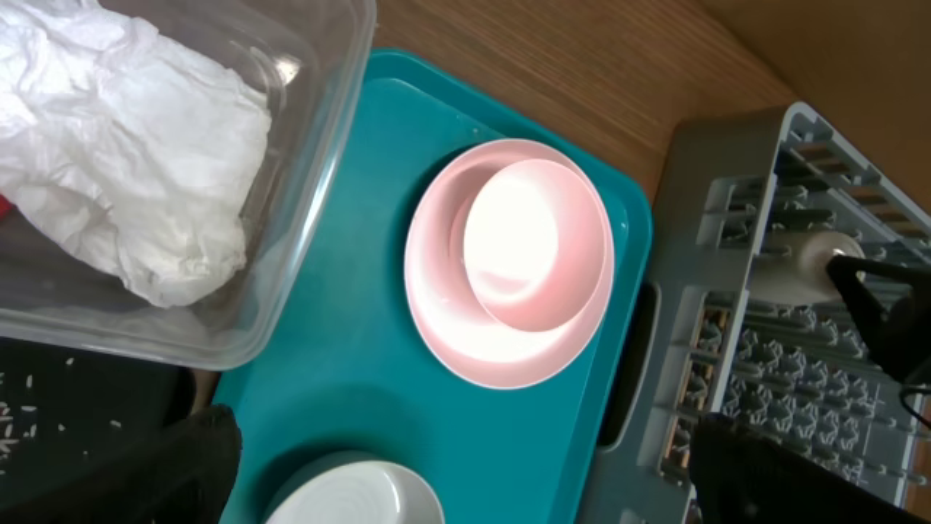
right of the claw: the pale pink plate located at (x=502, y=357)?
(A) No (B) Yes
B
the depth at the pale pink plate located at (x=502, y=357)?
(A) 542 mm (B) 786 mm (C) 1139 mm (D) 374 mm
D
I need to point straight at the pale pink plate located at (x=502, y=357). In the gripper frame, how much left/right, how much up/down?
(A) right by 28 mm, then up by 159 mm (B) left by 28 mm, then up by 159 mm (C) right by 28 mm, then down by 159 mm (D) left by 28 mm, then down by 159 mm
C
